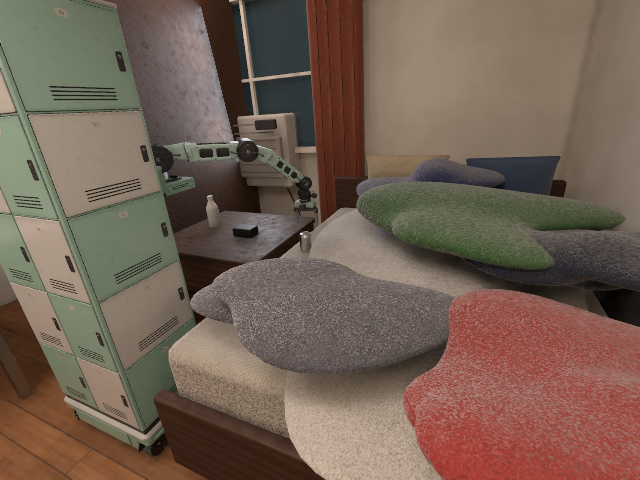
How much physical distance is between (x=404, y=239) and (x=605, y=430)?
0.783 m

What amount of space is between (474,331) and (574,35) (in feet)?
7.655

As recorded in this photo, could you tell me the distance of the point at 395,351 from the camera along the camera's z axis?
2.292ft

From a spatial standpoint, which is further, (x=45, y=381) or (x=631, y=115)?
(x=45, y=381)

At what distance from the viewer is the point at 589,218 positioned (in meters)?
1.146

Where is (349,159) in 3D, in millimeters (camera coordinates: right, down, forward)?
(252, -686, 2730)

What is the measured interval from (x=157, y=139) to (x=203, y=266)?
102.9 cm

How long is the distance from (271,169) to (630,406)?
2.757 meters

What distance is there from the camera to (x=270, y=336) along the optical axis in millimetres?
753

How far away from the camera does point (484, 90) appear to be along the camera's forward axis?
230.1cm

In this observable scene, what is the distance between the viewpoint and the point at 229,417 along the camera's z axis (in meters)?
1.076

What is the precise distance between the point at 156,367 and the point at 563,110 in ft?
9.321

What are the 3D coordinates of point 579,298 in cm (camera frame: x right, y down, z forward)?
(88.9, 20.0, 109.7)

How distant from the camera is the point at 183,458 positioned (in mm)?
1257

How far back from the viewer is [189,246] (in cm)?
194.8

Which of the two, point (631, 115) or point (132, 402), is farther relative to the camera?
point (631, 115)

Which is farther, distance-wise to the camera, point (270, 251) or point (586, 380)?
point (270, 251)

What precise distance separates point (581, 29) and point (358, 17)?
4.649 feet

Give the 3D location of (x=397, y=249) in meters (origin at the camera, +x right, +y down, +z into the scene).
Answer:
(0.354, 0.043, 1.463)

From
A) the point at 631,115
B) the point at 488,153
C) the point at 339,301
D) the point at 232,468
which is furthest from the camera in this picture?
the point at 488,153

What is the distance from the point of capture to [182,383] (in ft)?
3.749

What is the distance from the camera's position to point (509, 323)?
28.32 inches

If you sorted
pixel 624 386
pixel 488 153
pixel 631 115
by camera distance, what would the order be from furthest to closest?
pixel 488 153, pixel 631 115, pixel 624 386
